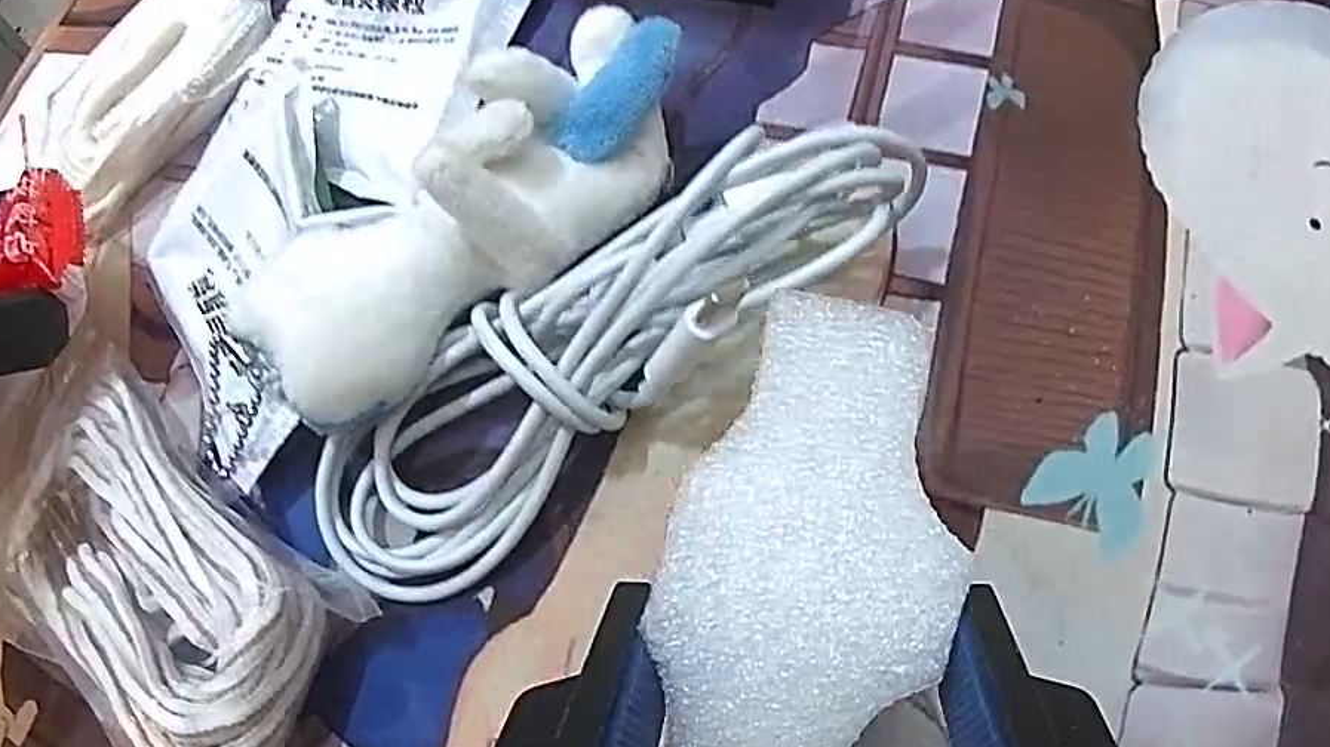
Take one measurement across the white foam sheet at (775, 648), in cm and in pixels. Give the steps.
True span ≈ 3.6 cm
Opposite edges: (647, 614), (923, 689)
Span in pixels = √((923 − 647)² + (689 − 614)²) = 286 px
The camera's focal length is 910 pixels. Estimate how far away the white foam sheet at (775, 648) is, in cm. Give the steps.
Distance from the camera = focal length × true span ÷ span in pixels = 910 × 3.6 ÷ 286 = 11.5 cm
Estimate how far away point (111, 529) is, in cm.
15.0
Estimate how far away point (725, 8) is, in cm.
20.7
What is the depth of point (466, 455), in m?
0.170
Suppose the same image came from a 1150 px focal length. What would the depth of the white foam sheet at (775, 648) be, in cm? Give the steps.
Distance from the camera = focal length × true span ÷ span in pixels = 1150 × 3.6 ÷ 286 = 14.5 cm
